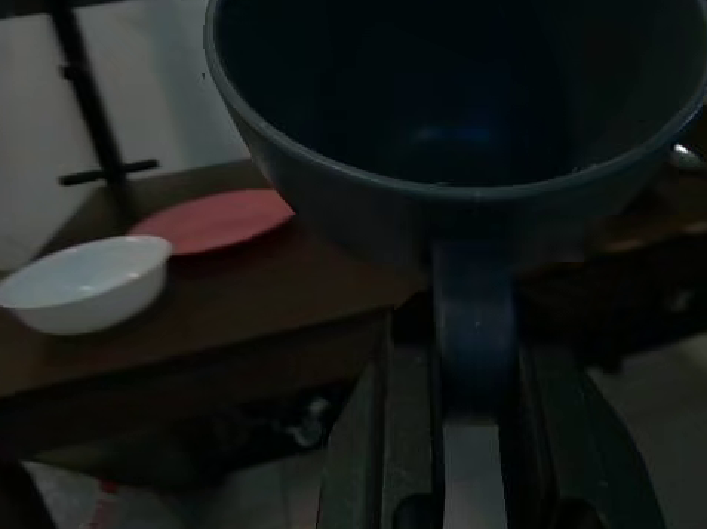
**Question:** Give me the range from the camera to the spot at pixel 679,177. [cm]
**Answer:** 65 cm.

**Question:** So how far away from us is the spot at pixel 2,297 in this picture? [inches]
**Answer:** 22 in.

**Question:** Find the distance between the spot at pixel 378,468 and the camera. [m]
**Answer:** 0.07 m.

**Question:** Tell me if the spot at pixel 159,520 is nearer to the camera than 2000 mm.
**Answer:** Yes.

